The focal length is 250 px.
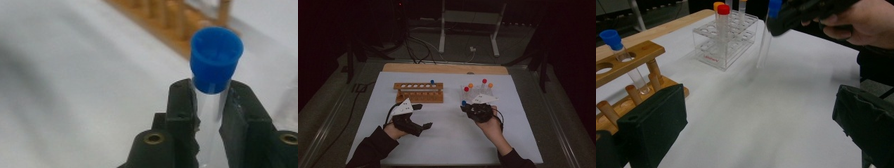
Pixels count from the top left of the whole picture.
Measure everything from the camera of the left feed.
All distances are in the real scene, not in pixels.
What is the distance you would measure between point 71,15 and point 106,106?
0.562 feet

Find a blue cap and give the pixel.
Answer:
[216, 57]

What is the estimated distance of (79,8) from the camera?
373mm

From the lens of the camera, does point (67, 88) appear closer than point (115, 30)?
Yes

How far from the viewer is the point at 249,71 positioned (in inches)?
10.53

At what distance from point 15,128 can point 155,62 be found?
157 millimetres

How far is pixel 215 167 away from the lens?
0.681 feet

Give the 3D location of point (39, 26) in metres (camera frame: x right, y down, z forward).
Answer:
(-0.145, -0.078, 0.355)

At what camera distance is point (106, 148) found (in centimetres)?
23.3

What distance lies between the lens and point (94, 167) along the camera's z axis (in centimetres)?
22.3

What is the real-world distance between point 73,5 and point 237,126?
0.357 meters

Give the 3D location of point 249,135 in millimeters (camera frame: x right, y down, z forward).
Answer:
(30, 16, 70)

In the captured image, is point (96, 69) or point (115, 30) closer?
point (96, 69)

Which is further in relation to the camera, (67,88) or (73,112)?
(67,88)

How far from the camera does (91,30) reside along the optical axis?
34.0 cm

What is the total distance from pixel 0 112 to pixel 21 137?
0.141 ft

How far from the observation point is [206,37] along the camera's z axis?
0.210ft

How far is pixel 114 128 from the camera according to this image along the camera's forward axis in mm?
244
